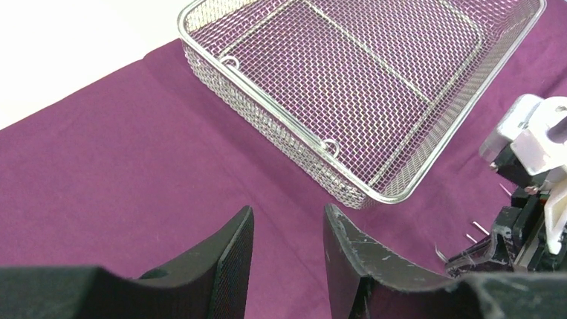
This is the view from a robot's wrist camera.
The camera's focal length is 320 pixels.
<question>how far r the fingers from the cloth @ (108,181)
(a) 0.210 meters (b) 0.109 meters (c) 0.406 meters</question>
<answer>a</answer>
